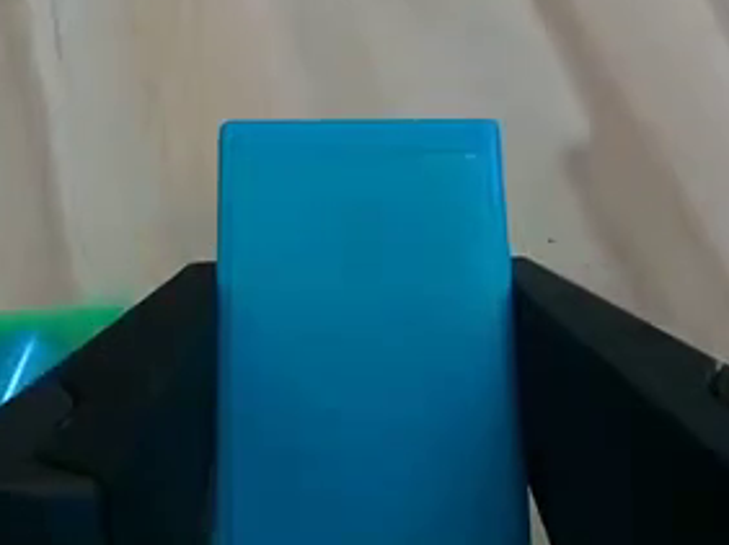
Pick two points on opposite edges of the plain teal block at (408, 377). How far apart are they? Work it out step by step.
True size ~ 3.2 cm
Endpoints: (218, 377), (513, 377)
Apparent size = 513 - 218 = 295 px
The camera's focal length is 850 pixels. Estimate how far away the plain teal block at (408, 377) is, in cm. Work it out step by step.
Depth = focal length * true size / apparent size = 850 * 3.2 / 295 = 9.2 cm
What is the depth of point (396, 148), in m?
0.097
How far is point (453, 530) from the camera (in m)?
0.086
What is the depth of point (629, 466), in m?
0.072
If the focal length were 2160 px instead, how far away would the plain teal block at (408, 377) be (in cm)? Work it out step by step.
Depth = focal length * true size / apparent size = 2160 * 3.2 / 295 = 23.4 cm
